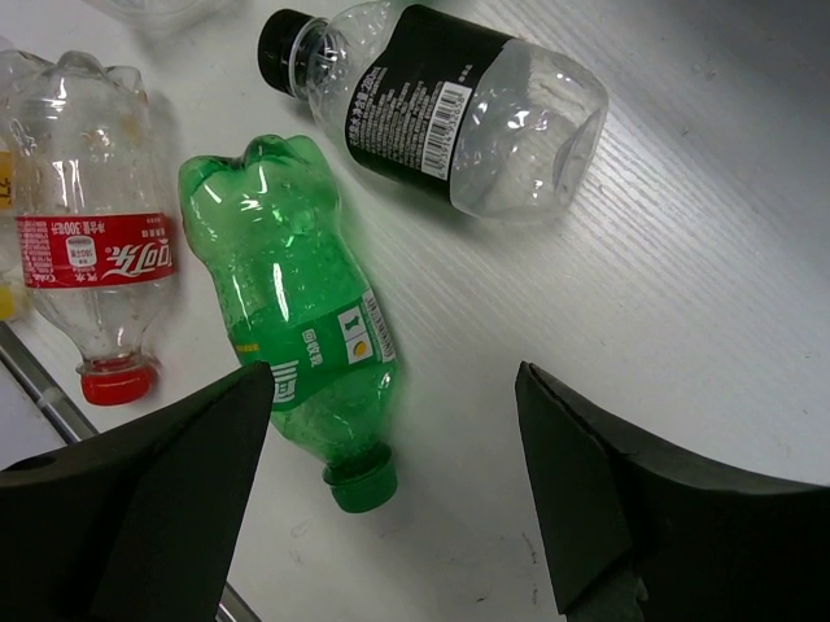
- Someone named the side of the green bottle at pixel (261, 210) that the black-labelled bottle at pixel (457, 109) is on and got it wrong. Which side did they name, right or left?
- left
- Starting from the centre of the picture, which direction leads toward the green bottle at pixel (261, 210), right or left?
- left
